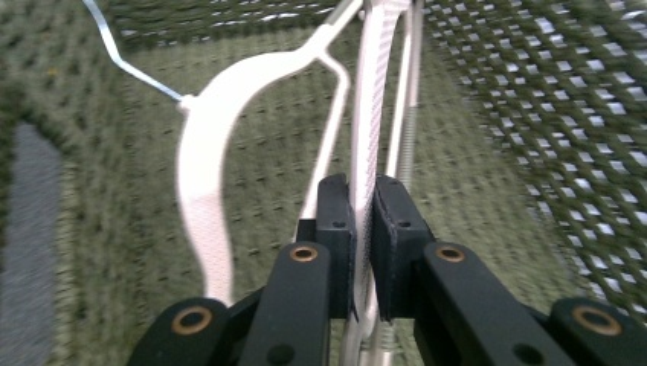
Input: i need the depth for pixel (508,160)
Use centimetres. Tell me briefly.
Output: Pixel (508,160) sits 23.8 centimeters from the camera.
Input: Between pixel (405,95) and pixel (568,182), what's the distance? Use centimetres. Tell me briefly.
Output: The Euclidean distance from pixel (405,95) to pixel (568,182) measures 12.3 centimeters.
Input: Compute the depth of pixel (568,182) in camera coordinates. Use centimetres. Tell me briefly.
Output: Seen from the camera, pixel (568,182) lies at a depth of 19.9 centimeters.
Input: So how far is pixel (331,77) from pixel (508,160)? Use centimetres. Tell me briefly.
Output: The distance from pixel (331,77) to pixel (508,160) is 14.6 centimeters.
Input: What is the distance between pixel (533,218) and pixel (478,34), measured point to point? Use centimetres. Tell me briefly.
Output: The distance separating pixel (533,218) and pixel (478,34) is roughly 13.8 centimeters.
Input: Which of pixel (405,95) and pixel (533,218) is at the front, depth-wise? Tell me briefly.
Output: Between pixel (405,95) and pixel (533,218), the one that comes first in depth is pixel (533,218).
